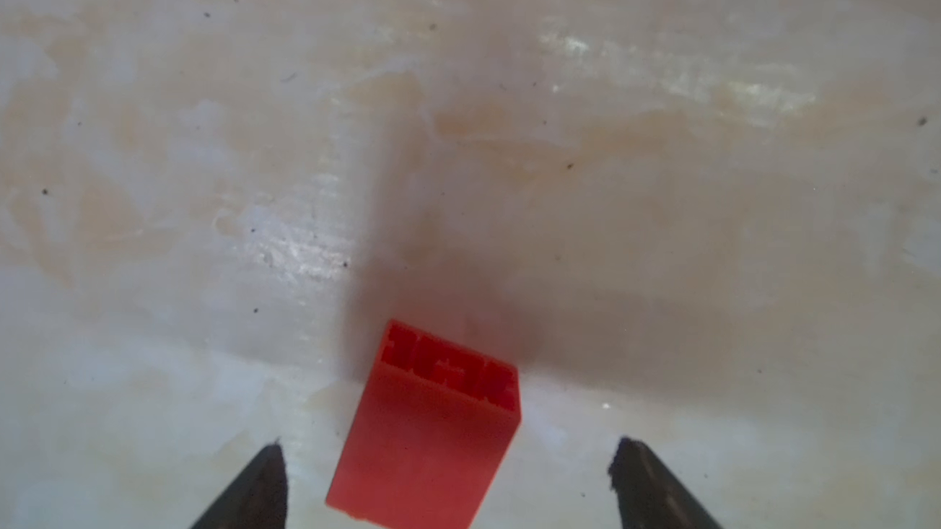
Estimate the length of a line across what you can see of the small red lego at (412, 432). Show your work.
Actual size: about 3.1 cm
Endpoints: (357, 412), (499, 465)
Apparent size = sqrt((499 - 357)^2 + (465 - 412)^2) = 152 px
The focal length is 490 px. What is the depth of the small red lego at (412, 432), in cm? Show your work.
Depth = focal length * actual size / apparent size = 490 * 3.1 / 152 = 10.0 cm
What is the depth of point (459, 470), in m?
0.101
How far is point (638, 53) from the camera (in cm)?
8.9
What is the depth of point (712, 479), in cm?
11.6
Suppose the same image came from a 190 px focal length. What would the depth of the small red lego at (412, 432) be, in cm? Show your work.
Depth = focal length * actual size / apparent size = 190 * 3.1 / 152 = 3.9 cm
